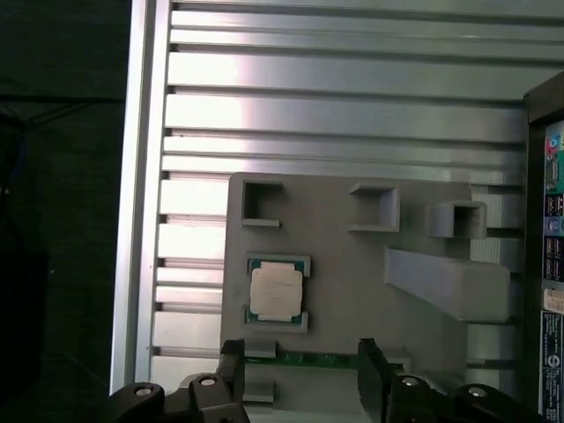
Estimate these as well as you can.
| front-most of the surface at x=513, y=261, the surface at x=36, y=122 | The surface at x=513, y=261 |
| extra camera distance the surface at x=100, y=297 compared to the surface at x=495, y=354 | 848 millimetres |
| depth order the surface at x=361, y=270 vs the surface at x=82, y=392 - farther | The surface at x=82, y=392 |
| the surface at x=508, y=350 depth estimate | 314 millimetres |
